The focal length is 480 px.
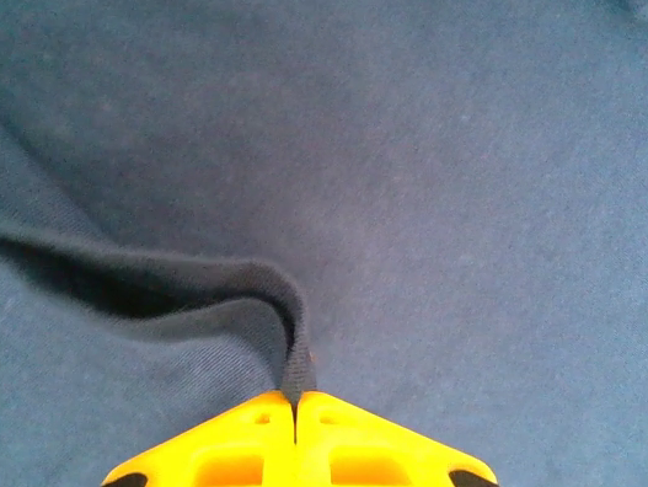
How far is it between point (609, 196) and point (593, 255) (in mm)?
20

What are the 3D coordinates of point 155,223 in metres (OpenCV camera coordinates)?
(-0.042, -0.005, 0.117)

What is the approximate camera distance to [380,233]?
137 millimetres

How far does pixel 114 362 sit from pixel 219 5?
91 millimetres

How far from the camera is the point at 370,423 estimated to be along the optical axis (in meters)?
0.077

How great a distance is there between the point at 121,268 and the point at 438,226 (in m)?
0.087

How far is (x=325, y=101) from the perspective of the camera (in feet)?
0.393

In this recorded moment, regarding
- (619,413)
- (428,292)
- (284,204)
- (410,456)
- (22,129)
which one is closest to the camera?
(410,456)

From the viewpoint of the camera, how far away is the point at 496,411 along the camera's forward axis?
6.85 inches

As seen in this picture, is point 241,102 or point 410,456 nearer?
point 410,456

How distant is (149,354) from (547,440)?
15.2 cm

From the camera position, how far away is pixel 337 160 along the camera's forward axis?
126 mm

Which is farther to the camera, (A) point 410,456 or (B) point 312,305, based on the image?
(B) point 312,305

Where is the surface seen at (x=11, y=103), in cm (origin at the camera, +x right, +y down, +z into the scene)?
(-6.7, -3.0, 9.8)

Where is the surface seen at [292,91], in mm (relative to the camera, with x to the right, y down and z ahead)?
(-8, -37, 116)

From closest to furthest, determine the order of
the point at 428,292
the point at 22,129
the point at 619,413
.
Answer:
the point at 22,129 → the point at 428,292 → the point at 619,413

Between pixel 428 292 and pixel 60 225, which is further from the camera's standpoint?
pixel 428 292

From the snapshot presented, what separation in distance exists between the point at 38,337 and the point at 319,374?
7.7 cm

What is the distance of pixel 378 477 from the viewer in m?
0.074

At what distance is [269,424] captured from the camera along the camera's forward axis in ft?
0.254

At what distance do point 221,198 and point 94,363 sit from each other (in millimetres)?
54

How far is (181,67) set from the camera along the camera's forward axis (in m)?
0.107

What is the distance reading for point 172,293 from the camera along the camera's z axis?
0.122 m
